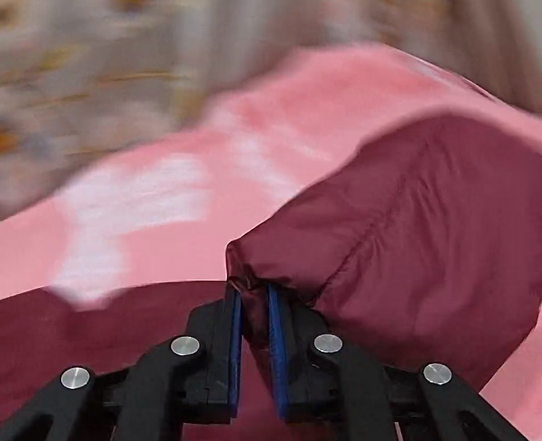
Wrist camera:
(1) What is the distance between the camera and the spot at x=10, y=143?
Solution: about 17.2 inches
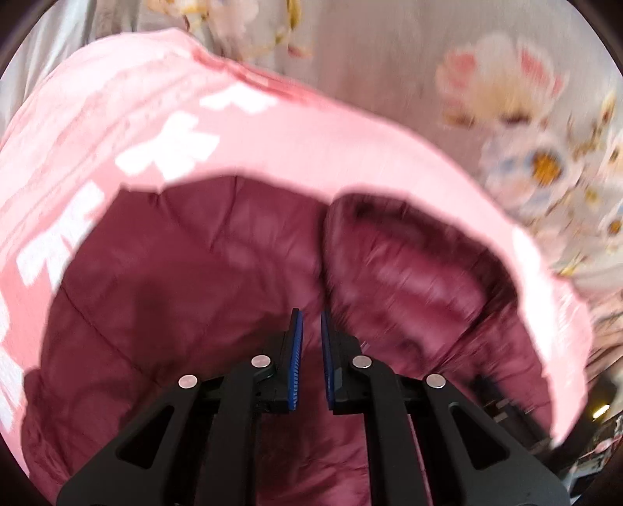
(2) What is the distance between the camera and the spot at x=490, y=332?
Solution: about 7.0 inches
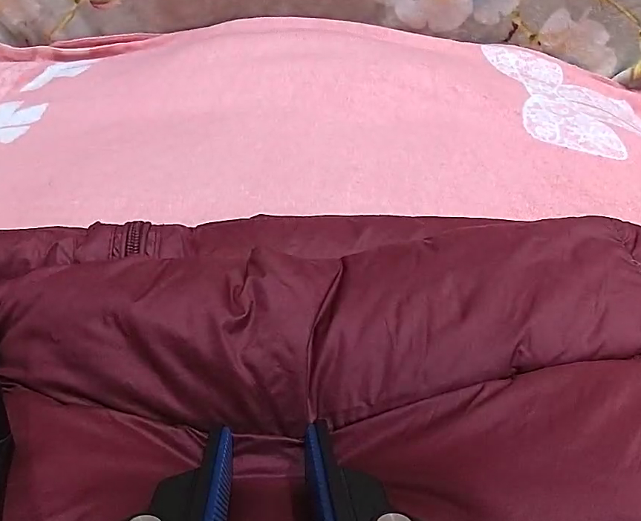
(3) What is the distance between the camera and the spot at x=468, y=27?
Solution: about 21.3 inches
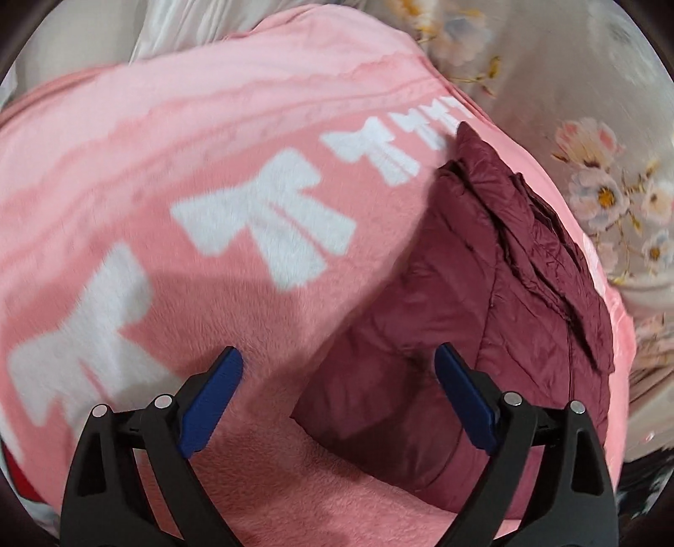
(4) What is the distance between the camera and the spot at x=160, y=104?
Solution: about 6.4 inches
